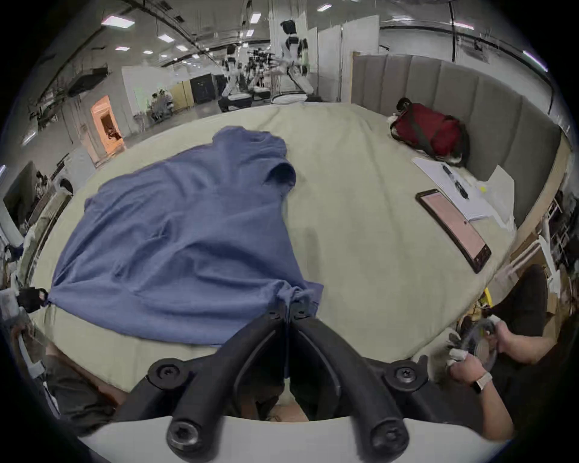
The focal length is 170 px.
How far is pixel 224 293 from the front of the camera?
0.474 feet

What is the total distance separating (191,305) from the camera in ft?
0.413

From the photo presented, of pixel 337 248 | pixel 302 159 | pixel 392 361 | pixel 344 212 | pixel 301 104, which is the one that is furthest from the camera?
pixel 301 104

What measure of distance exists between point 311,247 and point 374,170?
0.216 meters

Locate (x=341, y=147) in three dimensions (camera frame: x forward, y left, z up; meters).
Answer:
(0.347, -0.117, 0.192)

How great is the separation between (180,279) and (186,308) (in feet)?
0.114

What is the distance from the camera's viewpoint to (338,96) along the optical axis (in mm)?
2464

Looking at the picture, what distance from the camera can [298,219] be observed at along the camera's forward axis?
8.23 inches

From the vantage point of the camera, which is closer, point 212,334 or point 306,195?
point 212,334

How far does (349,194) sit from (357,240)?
8.4 cm

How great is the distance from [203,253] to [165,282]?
53 mm

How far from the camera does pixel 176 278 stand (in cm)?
14.5

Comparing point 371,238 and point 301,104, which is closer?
point 371,238

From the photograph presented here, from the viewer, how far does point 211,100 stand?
5.462m

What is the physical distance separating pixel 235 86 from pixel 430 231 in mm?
4098

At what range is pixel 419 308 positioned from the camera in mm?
129

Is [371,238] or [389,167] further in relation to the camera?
[389,167]

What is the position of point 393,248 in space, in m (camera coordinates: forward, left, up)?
(0.177, -0.122, -0.019)

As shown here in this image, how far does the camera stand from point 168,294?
0.439ft

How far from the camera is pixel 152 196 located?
0.807ft

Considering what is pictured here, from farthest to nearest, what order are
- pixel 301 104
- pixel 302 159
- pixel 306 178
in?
pixel 301 104 → pixel 302 159 → pixel 306 178

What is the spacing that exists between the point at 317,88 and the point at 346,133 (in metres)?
4.049

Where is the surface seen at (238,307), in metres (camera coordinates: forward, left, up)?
(0.126, 0.042, -0.062)
